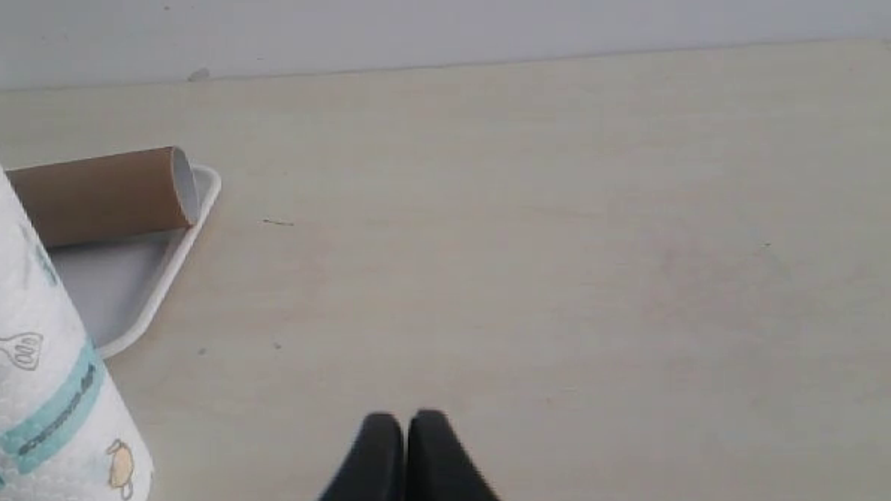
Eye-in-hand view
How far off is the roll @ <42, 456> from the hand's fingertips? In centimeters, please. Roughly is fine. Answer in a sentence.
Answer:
The gap between the jaw tips and the roll @ <42, 456> is about 19 cm.
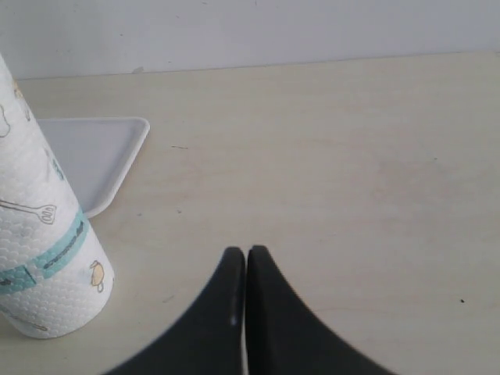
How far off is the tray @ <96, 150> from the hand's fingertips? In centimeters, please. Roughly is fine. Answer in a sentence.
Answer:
The gap between the jaw tips and the tray @ <96, 150> is about 40 cm.
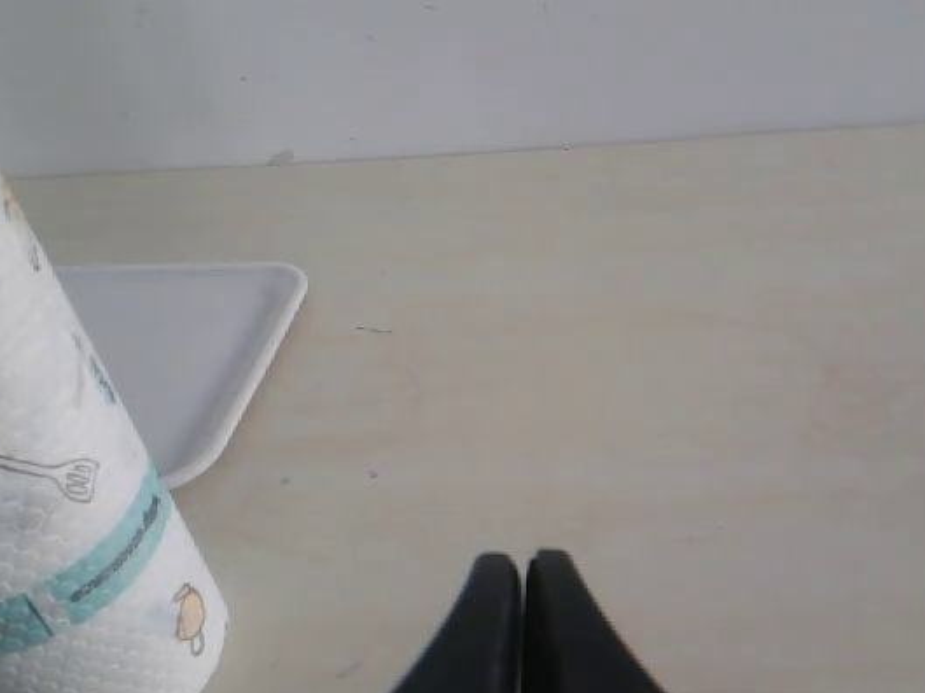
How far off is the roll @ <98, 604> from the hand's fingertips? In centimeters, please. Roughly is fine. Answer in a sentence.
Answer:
The gap between the jaw tips and the roll @ <98, 604> is about 19 cm.
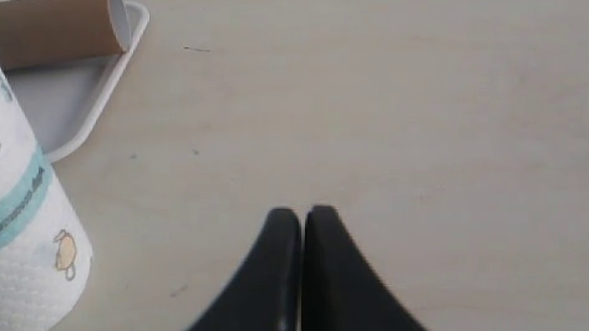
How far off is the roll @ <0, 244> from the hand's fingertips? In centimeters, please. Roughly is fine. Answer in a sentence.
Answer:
The gap between the jaw tips and the roll @ <0, 244> is about 19 cm.
